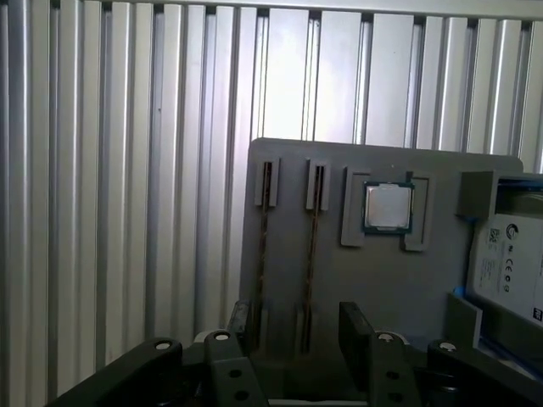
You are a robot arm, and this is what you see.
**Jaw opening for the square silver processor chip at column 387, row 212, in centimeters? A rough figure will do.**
Approximately 3 cm.

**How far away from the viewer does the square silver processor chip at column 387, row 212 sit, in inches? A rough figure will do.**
Depth: 9 in.

